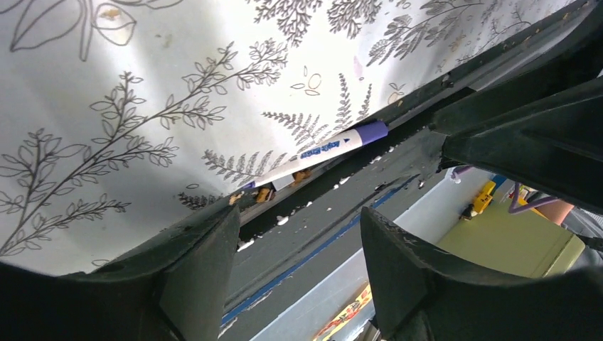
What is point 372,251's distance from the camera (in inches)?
4.74

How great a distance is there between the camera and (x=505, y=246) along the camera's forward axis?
2.053 feet

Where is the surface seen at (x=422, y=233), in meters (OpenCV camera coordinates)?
(0.186, 0.093, 0.474)

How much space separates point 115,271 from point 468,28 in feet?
0.775

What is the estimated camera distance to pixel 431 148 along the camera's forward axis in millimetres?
282

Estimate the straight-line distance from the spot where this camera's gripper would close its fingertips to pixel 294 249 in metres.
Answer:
0.071

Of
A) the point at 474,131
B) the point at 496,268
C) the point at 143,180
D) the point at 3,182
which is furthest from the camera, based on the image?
the point at 496,268

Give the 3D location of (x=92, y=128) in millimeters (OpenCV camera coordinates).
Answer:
(-59, -13, 85)

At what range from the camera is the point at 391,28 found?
14.8cm

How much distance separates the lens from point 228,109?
0.368ft

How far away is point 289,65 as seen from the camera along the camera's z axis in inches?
4.71

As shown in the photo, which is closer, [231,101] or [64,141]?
[64,141]

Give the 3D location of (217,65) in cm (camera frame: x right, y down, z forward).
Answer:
(-2.8, -3.5, 10.0)

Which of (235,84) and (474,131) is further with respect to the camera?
(474,131)

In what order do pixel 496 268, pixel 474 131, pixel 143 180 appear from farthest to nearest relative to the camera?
1. pixel 496 268
2. pixel 474 131
3. pixel 143 180

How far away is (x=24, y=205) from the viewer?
0.279 feet

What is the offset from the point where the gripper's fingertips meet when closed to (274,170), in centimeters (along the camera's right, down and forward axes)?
(-1.3, -2.0, 1.2)

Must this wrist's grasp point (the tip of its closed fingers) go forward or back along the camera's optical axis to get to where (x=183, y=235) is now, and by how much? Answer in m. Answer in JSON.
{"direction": "back", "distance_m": 0.047}

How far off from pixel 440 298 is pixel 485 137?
120 mm

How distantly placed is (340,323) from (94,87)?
0.432m

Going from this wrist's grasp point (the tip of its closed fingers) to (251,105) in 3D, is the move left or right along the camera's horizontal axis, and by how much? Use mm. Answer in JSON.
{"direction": "left", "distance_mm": 18}

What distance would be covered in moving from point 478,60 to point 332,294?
27.4 centimetres

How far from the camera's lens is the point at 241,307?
20.5 centimetres

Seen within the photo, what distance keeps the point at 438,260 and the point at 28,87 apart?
0.111 m

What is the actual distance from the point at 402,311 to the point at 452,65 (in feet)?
0.638

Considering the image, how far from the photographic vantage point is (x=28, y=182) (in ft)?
0.270

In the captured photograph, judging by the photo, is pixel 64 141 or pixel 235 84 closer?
pixel 64 141
